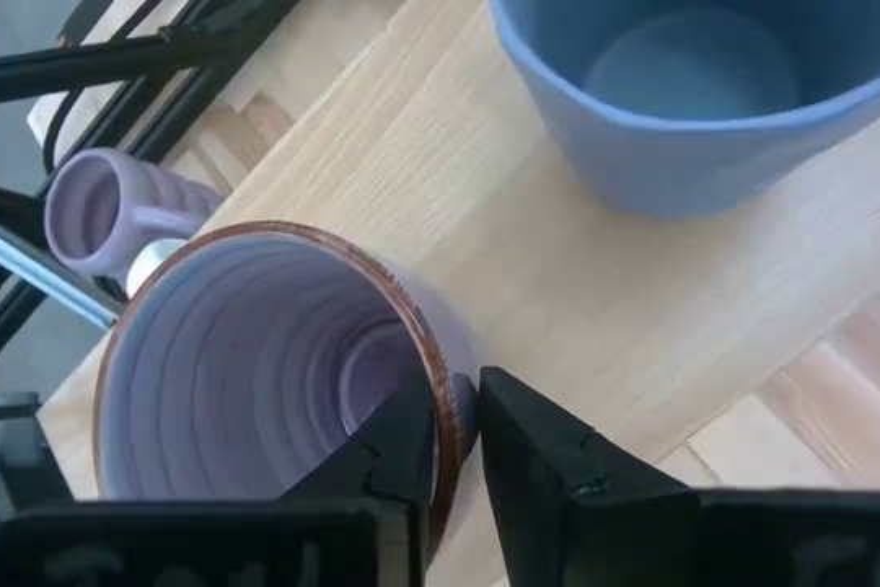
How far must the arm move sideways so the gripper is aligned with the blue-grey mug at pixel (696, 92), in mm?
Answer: right by 89
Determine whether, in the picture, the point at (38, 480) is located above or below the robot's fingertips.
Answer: below
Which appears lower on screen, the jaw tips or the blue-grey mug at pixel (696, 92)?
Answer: the jaw tips
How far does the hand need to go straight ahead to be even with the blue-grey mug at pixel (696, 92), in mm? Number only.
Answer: 93
